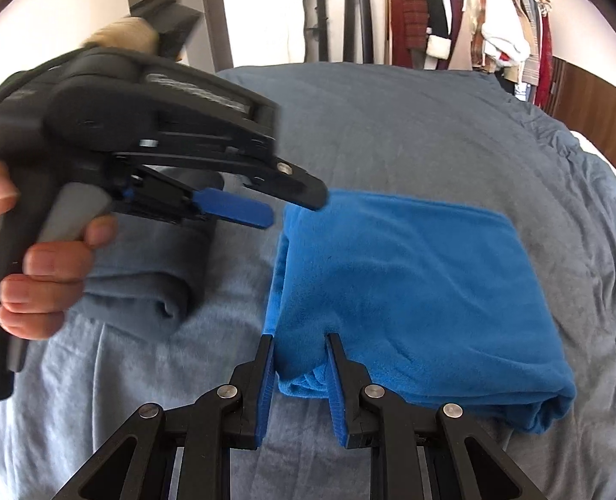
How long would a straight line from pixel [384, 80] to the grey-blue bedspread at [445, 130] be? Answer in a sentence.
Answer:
It's about 448 mm.
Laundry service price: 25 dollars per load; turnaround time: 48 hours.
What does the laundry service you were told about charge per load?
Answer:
The laundry service charges 25 dollars per load.
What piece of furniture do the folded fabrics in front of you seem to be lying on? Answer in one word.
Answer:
Bed.
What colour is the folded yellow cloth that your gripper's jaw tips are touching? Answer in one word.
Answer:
Blue.
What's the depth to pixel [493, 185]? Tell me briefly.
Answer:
Maybe 325 mm.
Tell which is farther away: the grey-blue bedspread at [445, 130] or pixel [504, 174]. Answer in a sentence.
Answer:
It's the grey-blue bedspread at [445, 130].
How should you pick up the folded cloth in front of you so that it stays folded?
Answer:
Pinch through all the layers at a folded edge and lift it slowly, keeping it level.
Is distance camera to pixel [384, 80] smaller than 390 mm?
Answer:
Nope
